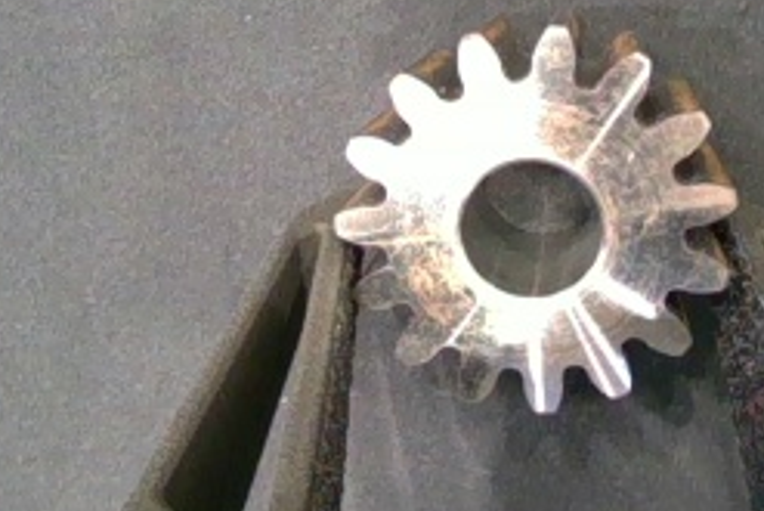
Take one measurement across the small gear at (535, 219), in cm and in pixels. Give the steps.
Actual size ≈ 3.9 cm
Opposite edges: (510, 371), (567, 29)
Size in the image = sqrt((567 - 510)^2 + (371 - 29)^2) = 347 px
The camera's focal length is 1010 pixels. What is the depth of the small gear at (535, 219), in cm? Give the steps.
Depth = focal length * actual size / size in the image = 1010 * 3.9 / 347 = 11.4 cm
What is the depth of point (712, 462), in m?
0.139
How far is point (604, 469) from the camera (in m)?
0.141
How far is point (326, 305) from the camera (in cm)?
10.1
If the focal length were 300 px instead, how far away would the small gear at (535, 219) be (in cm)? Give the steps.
Depth = focal length * actual size / size in the image = 300 * 3.9 / 347 = 3.4 cm
